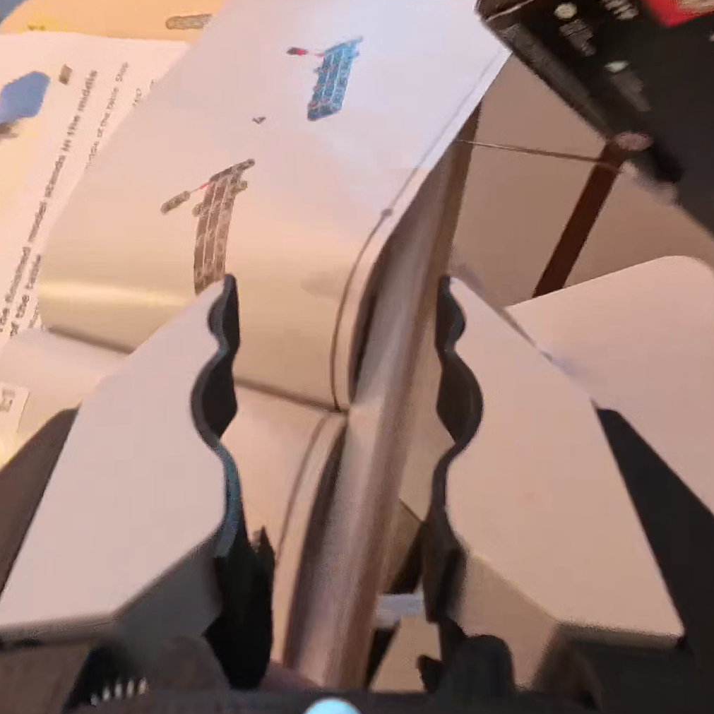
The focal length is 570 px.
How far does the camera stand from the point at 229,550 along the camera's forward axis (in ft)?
0.235

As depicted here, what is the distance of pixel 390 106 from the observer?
18.9 cm

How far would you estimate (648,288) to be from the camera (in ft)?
0.991

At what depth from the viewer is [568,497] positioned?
0.256 ft

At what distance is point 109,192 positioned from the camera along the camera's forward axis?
196mm

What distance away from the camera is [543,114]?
16.21 inches

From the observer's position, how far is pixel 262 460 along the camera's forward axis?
0.166 m

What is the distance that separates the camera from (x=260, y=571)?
15.2 centimetres

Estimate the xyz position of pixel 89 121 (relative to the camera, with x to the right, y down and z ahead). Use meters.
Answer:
(-0.115, -0.101, 0.235)

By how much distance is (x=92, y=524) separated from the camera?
72 millimetres
